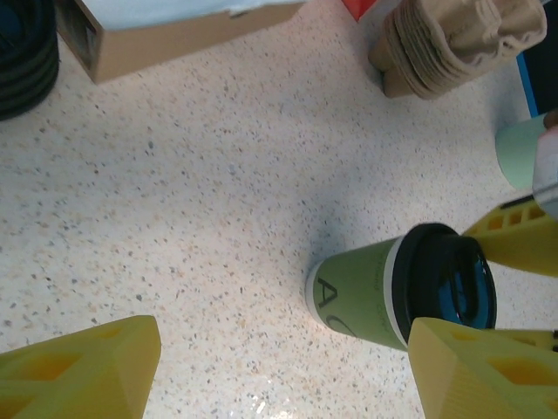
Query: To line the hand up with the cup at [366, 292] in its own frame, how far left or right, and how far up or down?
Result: right by 5.3 centimetres, down by 7.3 centimetres
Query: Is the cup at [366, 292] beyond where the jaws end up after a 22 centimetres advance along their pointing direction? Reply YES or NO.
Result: NO
